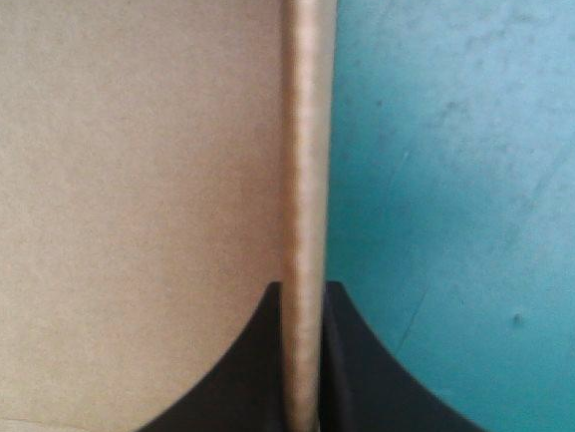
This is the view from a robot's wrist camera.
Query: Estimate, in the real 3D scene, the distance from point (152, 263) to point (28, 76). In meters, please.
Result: I'd say 0.074 meters.
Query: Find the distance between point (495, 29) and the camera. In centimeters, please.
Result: Roughly 14.3 centimeters.
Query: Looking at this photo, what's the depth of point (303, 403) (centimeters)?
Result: Maybe 9.3 centimeters.
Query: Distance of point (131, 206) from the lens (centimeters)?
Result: Roughly 17.0 centimeters from the viewpoint.
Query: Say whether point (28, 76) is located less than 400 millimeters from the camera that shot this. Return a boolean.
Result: true
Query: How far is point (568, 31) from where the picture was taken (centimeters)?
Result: Depth: 14.0 centimeters.
